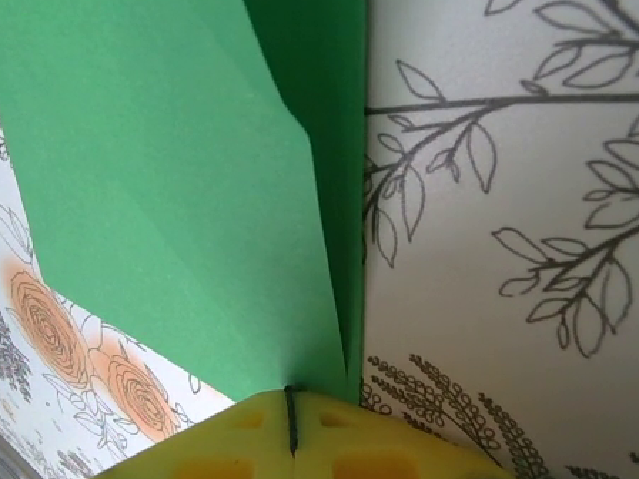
* **closer to viewer the spot at pixel <56, 382> vs the spot at pixel <87, 160>:** spot at pixel <87, 160>
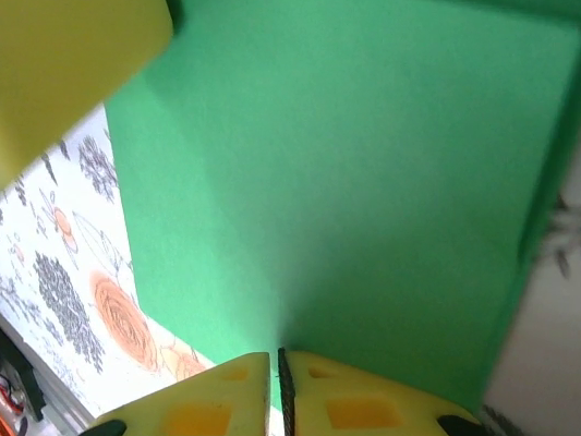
* **closer to viewer the spot at pixel <257, 225> vs the spot at pixel <194, 305>:** spot at pixel <257, 225>
